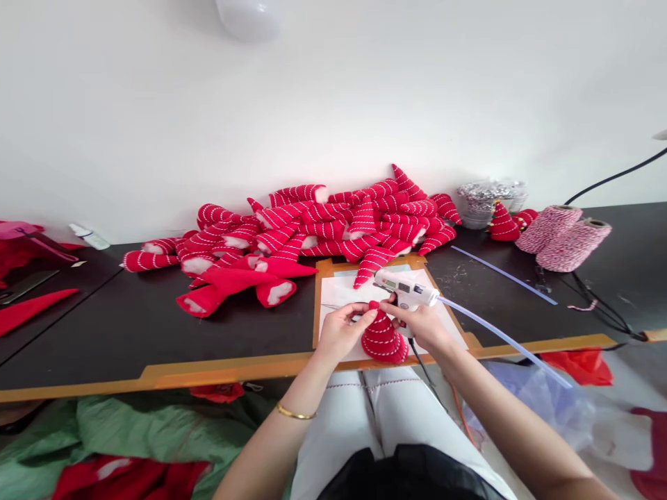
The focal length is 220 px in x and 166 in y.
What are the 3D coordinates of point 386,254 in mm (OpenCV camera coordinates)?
(146, 16, 576)

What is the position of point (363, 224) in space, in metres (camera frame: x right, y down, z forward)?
(0.084, -0.094, 0.591)

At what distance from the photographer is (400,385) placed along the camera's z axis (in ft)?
1.56

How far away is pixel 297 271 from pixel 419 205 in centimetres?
41.2

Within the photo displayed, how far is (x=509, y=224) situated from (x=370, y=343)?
24.06 inches

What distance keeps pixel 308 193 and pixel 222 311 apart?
45.7cm

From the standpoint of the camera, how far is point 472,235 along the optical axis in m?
0.71

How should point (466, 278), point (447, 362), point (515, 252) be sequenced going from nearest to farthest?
point (447, 362)
point (466, 278)
point (515, 252)

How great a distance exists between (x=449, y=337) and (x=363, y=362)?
0.566ft

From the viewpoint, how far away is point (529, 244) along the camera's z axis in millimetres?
560

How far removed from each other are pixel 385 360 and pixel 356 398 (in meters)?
0.24

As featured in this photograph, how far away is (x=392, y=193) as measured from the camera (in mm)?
647

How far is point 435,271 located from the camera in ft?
1.84

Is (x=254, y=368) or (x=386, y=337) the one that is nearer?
(x=386, y=337)

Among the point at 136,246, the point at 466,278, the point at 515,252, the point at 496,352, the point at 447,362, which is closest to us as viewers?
the point at 447,362

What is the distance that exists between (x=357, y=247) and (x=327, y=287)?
0.16m

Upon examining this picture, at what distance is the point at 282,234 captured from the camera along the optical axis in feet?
2.07

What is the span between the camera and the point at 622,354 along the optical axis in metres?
0.88

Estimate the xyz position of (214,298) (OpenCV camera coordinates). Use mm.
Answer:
(-264, 146, 530)

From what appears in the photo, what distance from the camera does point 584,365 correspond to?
0.58m

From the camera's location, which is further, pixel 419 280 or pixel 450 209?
pixel 450 209

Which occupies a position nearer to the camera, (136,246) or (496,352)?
(496,352)

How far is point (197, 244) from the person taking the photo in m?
0.66
